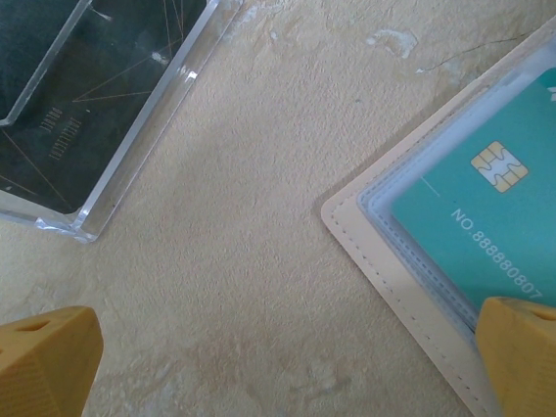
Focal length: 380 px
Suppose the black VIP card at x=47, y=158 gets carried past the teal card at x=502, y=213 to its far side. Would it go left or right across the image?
Right.
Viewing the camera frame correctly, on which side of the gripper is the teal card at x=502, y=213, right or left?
Right.
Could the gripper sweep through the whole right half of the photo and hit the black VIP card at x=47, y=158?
No.
